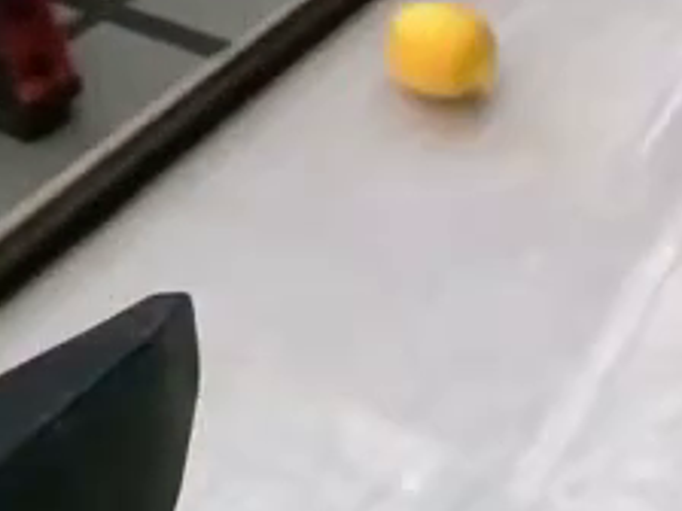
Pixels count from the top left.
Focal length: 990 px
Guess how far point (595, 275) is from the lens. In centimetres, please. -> 44.1 cm
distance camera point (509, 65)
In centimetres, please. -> 55.5 cm
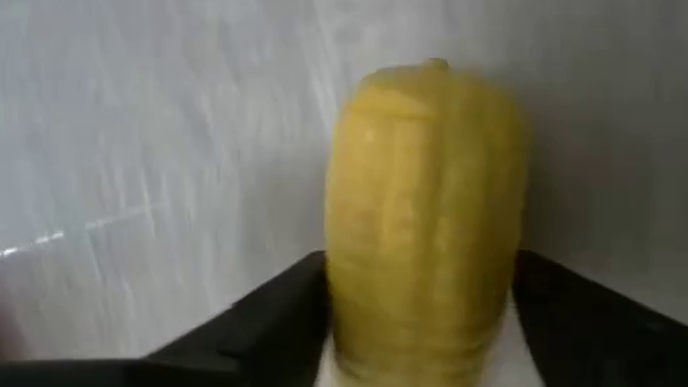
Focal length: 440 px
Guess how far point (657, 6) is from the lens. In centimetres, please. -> 9.2 cm
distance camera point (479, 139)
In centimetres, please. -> 7.8 cm
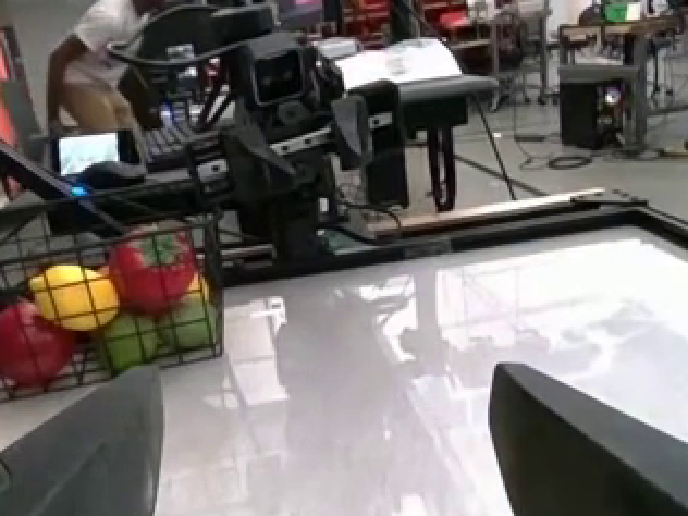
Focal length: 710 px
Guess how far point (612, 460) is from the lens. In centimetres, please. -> 7.8 cm
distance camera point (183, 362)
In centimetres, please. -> 57.7 cm
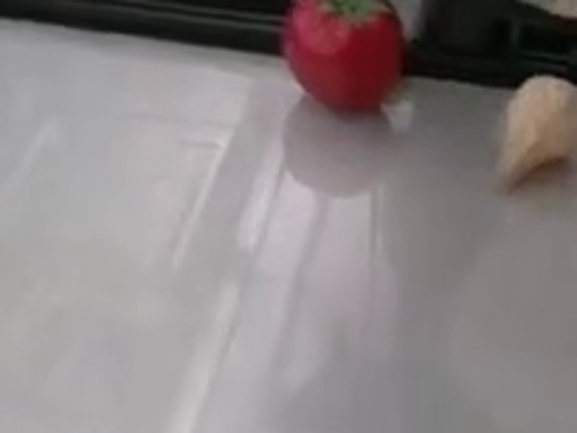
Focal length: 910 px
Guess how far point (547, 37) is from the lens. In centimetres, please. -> 59.3 cm
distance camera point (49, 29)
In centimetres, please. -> 62.4 cm
